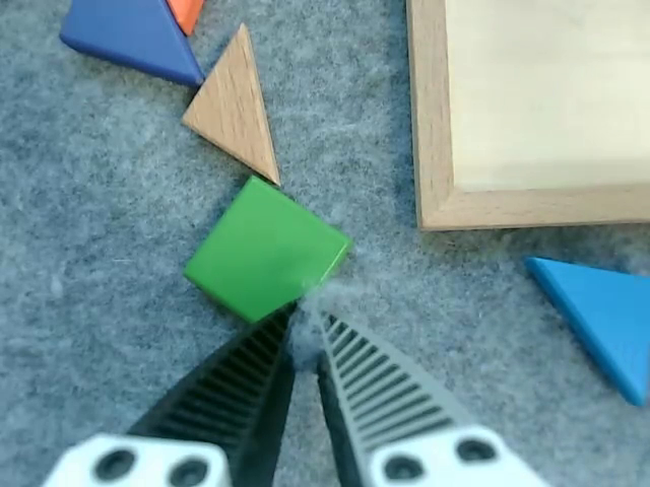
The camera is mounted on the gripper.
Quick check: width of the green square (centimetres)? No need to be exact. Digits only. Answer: 3
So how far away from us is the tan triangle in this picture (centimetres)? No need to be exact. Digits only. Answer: 13
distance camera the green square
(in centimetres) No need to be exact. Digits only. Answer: 13
